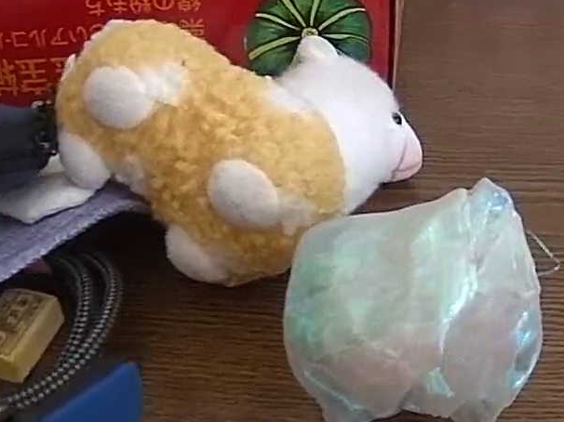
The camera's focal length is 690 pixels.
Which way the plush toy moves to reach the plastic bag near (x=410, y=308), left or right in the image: right.
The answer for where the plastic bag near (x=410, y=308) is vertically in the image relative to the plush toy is down.
